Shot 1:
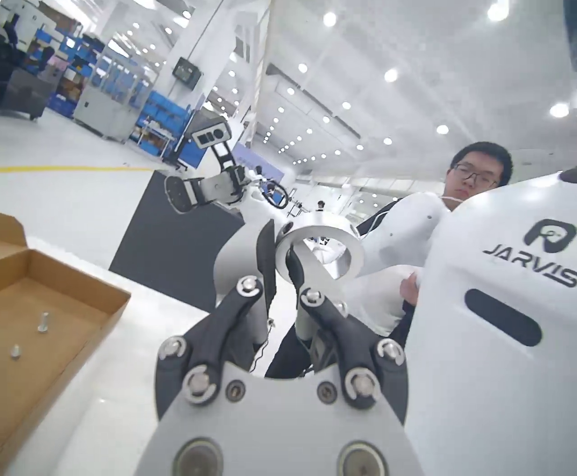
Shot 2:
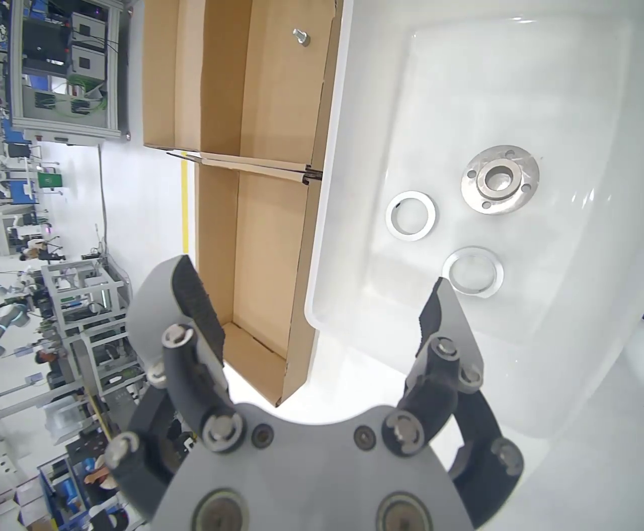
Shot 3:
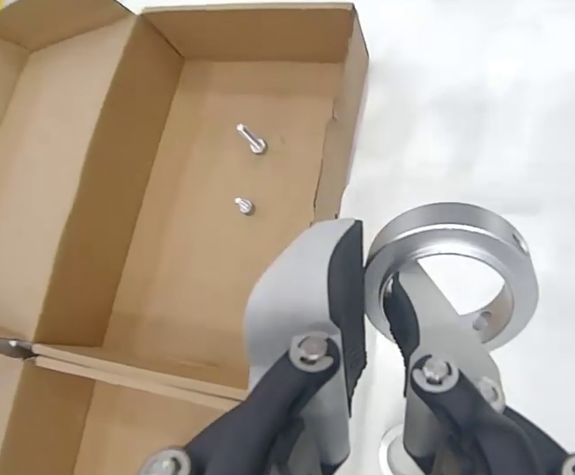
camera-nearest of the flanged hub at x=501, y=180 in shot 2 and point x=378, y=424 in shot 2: point x=378, y=424 in shot 2
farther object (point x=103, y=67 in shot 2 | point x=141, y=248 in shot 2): point x=141, y=248 in shot 2
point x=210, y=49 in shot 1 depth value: 5.06 metres
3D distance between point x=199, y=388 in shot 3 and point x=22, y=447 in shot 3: 0.18 metres
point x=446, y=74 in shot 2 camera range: 0.21 metres
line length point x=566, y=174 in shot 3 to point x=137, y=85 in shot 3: 0.40 metres
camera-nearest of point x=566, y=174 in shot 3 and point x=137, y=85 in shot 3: point x=566, y=174 in shot 3
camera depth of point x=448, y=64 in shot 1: 3.84 metres
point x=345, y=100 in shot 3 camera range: 0.36 metres
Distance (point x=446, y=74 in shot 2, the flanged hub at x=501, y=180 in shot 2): 0.11 metres
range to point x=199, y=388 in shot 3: 0.31 metres
